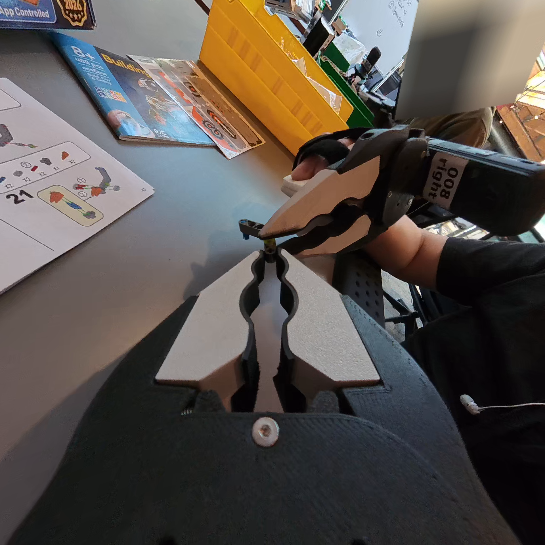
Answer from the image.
**Question:** Less than 60 centimetres between the lens and the yellow bin near (265, 73)?
A. No B. Yes
**Answer:** B.

**Question:** Less than 21 centimetres between the lens and the sticker sheet near (206, 106)?
A. No B. Yes
**Answer:** A.

**Question:** Less than 30 centimetres between the lens and the dark grey beam near (250, 227)?
A. Yes B. No
**Answer:** A.

